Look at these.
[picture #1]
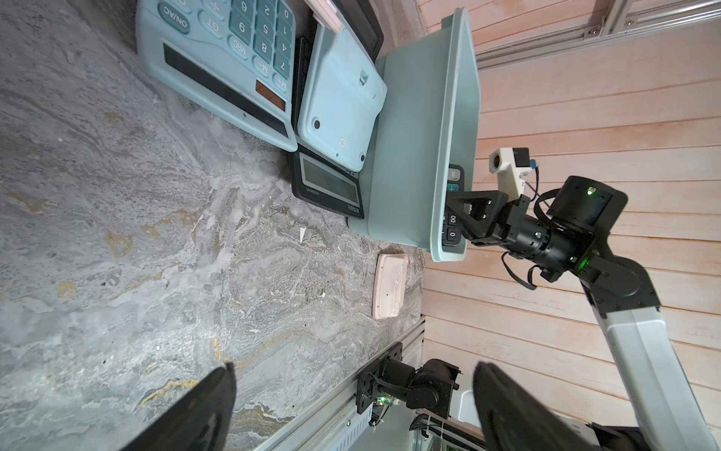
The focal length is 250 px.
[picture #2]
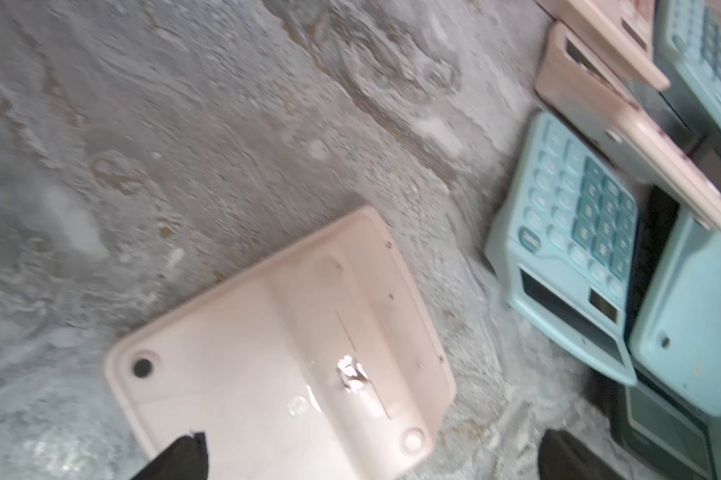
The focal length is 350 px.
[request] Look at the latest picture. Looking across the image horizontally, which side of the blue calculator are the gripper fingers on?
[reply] left
